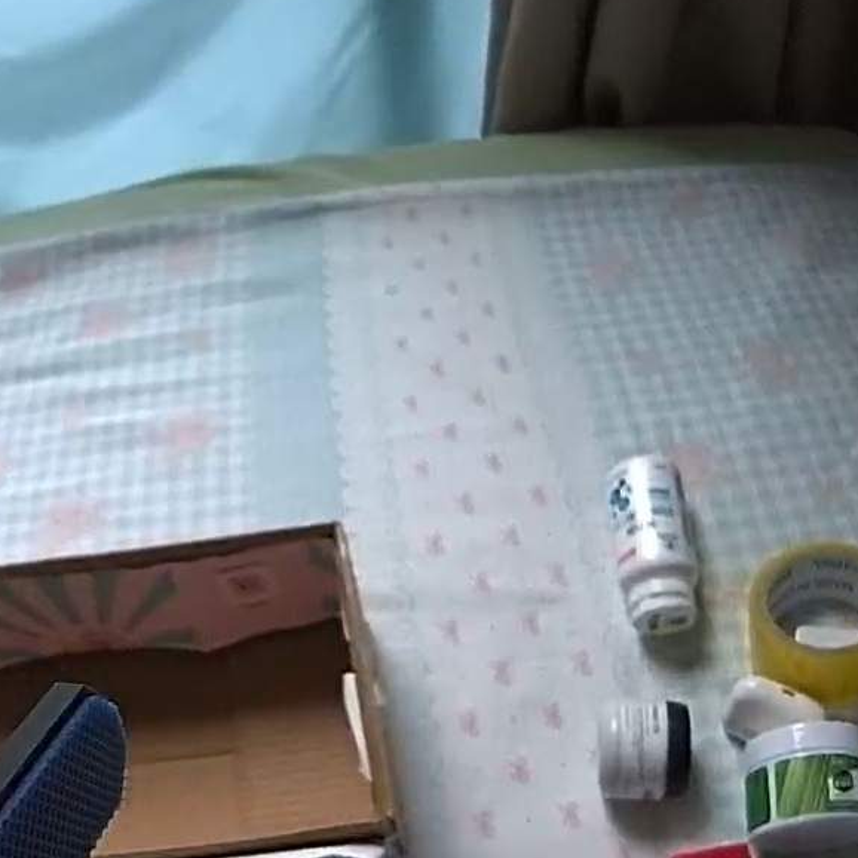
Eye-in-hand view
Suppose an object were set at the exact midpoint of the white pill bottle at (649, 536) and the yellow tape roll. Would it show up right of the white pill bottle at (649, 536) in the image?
yes
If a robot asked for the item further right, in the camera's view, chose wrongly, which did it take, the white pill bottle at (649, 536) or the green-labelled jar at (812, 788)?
the white pill bottle
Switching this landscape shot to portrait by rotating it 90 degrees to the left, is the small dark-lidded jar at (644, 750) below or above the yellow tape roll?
below
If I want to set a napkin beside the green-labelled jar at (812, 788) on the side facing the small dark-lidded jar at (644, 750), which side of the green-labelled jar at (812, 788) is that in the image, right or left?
left
